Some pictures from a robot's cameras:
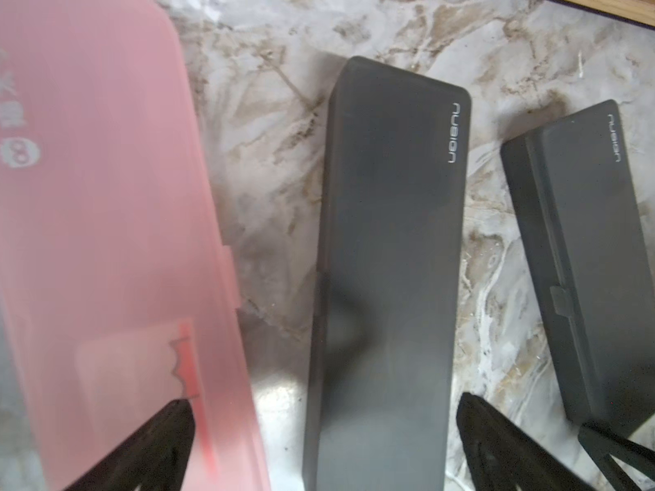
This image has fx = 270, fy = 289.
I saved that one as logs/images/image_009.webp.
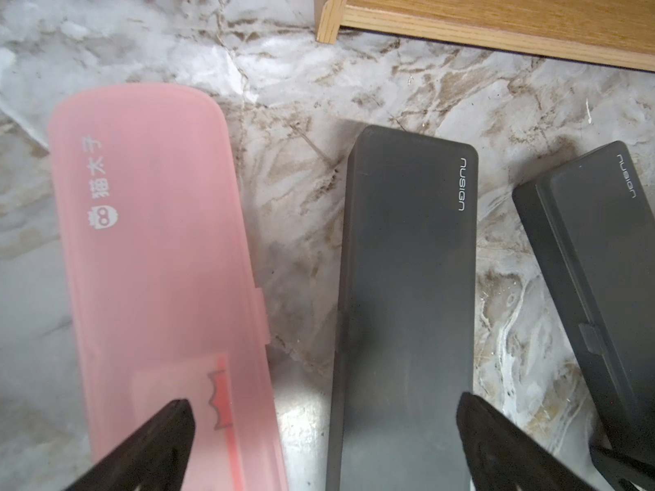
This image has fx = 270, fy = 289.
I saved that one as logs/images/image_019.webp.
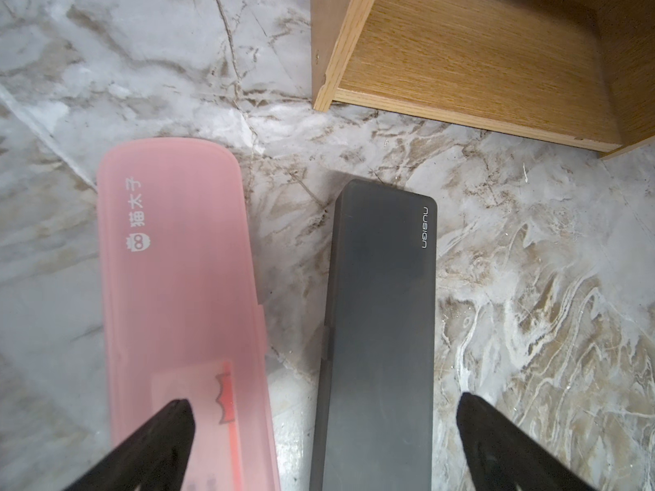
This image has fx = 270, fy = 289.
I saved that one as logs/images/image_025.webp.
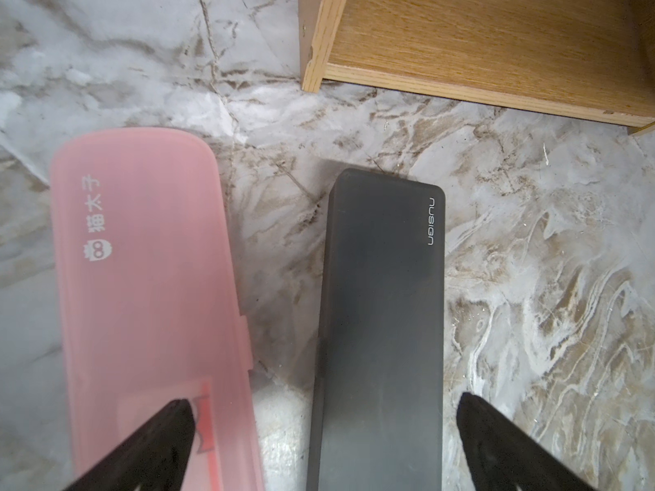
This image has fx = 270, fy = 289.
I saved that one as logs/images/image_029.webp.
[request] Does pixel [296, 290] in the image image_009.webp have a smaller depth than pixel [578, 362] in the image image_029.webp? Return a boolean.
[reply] True
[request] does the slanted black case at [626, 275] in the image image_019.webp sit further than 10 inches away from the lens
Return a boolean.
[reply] False
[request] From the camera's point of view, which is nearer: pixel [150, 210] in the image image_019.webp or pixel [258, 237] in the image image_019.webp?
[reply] Pixel [150, 210] in the image image_019.webp.
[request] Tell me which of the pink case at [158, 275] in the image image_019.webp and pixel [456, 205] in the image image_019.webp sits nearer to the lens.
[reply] The pink case at [158, 275] in the image image_019.webp.
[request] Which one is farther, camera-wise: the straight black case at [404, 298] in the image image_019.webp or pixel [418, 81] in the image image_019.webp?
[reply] Pixel [418, 81] in the image image_019.webp.
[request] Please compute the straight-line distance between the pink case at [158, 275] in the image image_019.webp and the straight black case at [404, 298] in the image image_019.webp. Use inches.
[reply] 4 inches.
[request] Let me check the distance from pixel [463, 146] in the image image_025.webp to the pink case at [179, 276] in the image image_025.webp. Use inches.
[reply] 9 inches.
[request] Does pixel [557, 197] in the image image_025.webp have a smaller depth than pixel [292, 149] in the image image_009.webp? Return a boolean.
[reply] False
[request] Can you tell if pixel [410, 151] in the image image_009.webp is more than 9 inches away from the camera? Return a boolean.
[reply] False
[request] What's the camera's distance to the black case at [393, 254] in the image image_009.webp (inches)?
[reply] 5 inches.
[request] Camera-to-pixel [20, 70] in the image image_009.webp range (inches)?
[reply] 4 inches.
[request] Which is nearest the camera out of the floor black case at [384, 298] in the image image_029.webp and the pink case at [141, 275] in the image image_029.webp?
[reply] The pink case.
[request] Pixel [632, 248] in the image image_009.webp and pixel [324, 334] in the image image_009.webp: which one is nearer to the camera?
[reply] Pixel [324, 334] in the image image_009.webp.
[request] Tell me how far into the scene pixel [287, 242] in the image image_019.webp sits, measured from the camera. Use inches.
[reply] 6 inches.
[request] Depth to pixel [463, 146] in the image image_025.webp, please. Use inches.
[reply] 10 inches.
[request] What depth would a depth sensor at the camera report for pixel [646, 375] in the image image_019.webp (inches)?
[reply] 6 inches.
